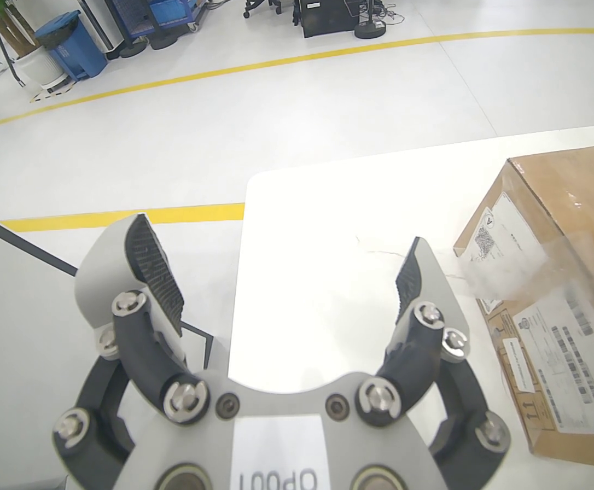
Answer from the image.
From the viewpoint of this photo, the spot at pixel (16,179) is 1.71 m away.
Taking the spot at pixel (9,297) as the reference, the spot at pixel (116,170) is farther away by 1.27 m.
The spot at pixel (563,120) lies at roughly 1.22 m from the camera.
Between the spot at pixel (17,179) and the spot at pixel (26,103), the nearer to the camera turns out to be the spot at pixel (17,179).
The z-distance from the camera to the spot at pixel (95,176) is 1.57 m.
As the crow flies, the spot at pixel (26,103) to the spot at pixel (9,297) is 3.68 m.
